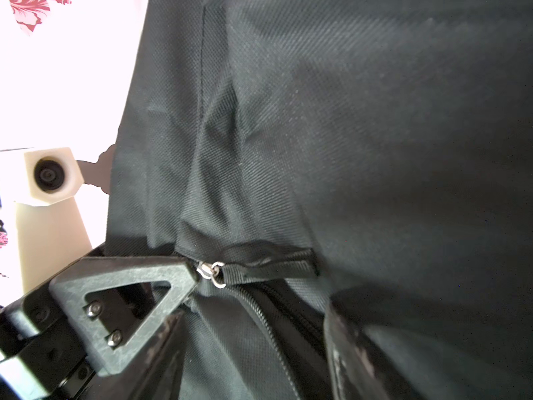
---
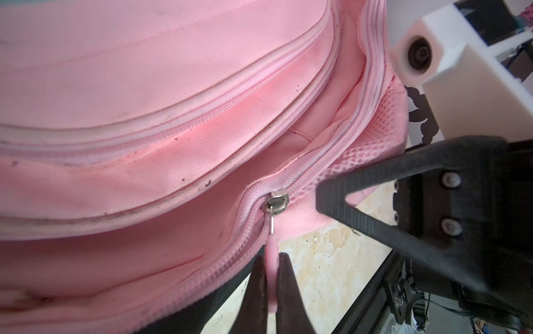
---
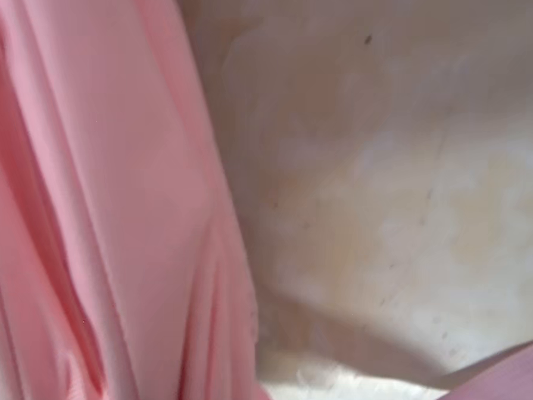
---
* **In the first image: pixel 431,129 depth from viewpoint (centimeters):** 7
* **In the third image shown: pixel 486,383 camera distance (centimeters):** 17
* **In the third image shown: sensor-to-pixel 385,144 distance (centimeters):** 17
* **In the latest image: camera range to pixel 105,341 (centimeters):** 8
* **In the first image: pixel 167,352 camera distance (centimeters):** 8
